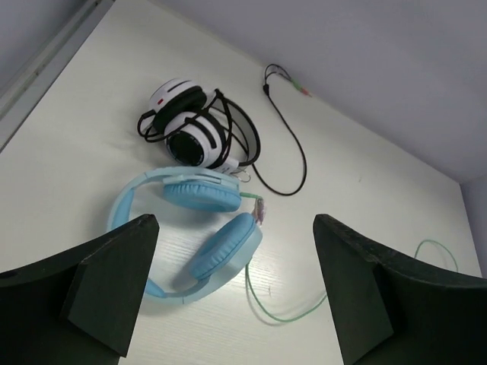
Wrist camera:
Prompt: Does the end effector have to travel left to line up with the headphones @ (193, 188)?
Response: Yes

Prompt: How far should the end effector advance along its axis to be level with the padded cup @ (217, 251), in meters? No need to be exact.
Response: 0.09 m

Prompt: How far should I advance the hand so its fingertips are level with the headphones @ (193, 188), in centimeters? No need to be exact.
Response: 17 cm

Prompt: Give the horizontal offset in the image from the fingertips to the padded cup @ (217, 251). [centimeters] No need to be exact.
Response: 3 cm left

